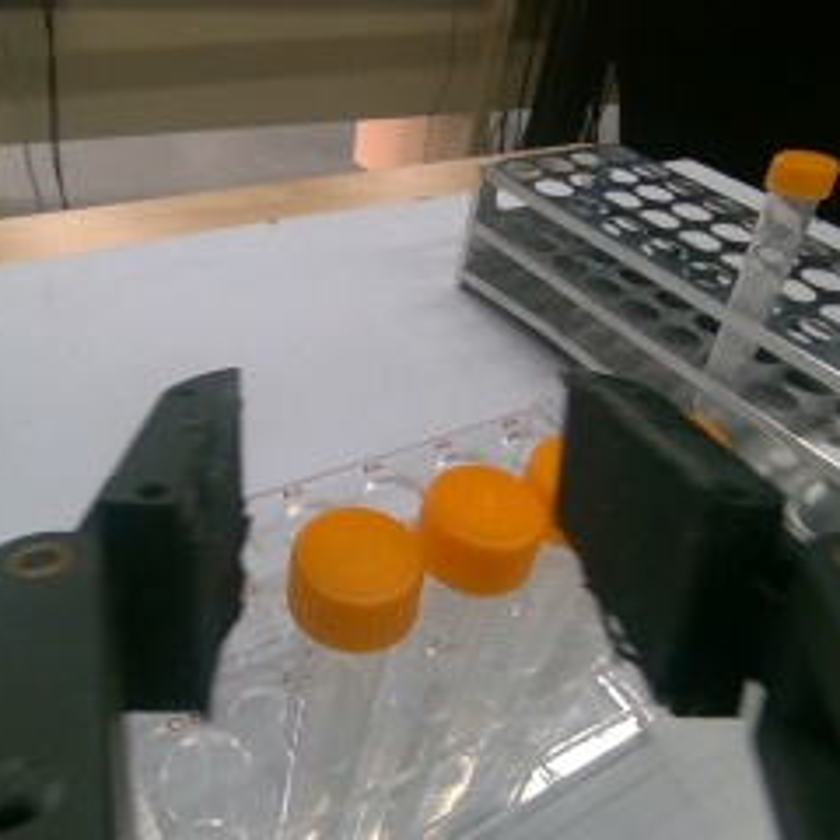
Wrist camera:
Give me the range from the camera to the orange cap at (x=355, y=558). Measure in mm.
Around 115mm.
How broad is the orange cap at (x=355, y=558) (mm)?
Looks like 19mm.
